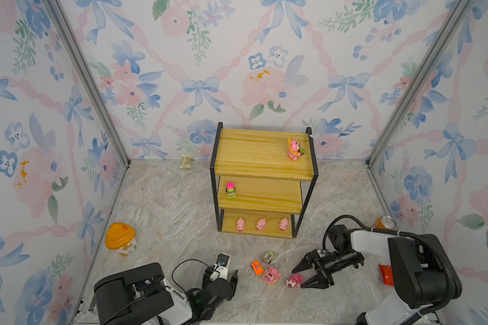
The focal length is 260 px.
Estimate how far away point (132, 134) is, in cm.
114.4
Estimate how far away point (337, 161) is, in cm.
123.7
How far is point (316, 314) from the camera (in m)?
0.809
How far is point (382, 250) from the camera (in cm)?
58.8
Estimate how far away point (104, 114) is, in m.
1.032
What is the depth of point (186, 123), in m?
1.108
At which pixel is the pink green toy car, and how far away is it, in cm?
(231, 189), 86.0 cm
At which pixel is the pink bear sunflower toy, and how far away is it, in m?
(295, 151), 0.724 m
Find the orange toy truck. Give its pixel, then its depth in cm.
(258, 269), 88.1 cm
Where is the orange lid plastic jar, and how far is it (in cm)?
(120, 237), 85.1 cm
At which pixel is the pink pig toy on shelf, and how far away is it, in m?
(283, 225), 0.976 m
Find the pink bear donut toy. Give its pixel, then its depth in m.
(271, 276), 0.855 m
